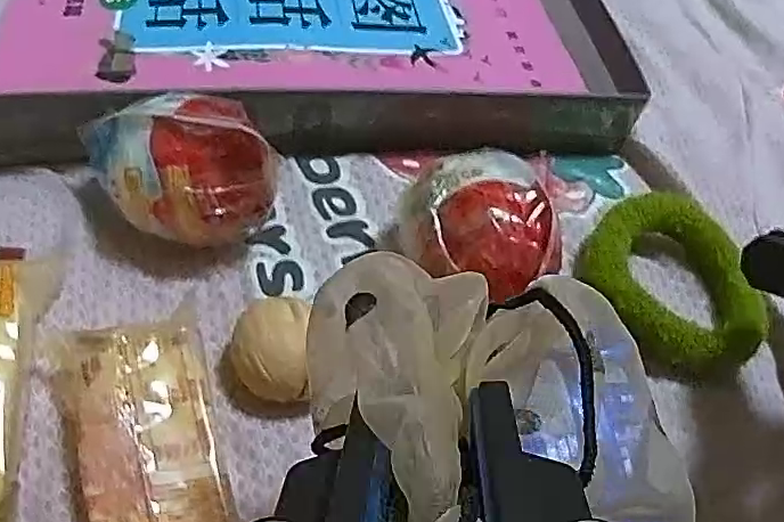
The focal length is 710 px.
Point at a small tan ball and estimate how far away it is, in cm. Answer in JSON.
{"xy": [269, 331], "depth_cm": 20.0}
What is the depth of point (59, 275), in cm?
21.7
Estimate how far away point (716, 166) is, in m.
0.331
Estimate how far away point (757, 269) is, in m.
0.226
